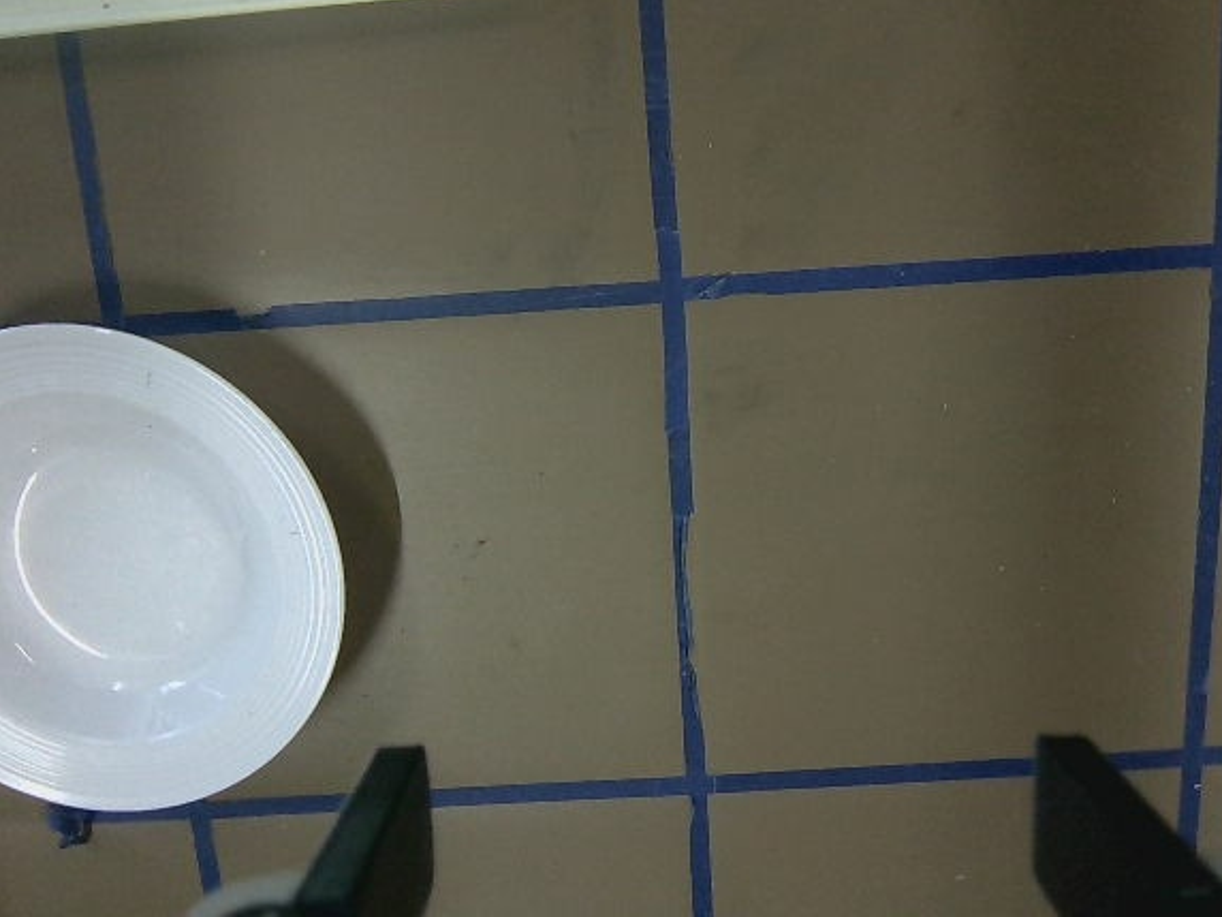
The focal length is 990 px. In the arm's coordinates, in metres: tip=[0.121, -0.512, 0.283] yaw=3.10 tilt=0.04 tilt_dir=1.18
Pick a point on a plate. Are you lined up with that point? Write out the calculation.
Plate: at (157, 569)
Spot straight below the gripper: (687, 438)
Offset right in the image: about -0.247 m
Offset up in the image: about -0.056 m
Image right, in the arm's axes = (cos(yaw), sin(yaw)) = (cos(3.10), sin(3.10)) = (-0.999, 0.042)
Image up, in the arm's axes = (-sin(yaw), cos(yaw)) = (-0.042, -0.999)
Move = offset right * image right + offset up * image up = -0.247 * (-0.999, 0.042) + (-0.056) * (-0.042, -0.999) = (0.249, 0.046) m
New position = tip + move = (0.121, -0.512) + (0.249, 0.046) = (0.370, -0.466) m
Length of the move = sqrt(0.249^2 + 0.046^2) = 0.253 m
Lined up (within 0.02 m)? 0.253 >= 0.02, so no
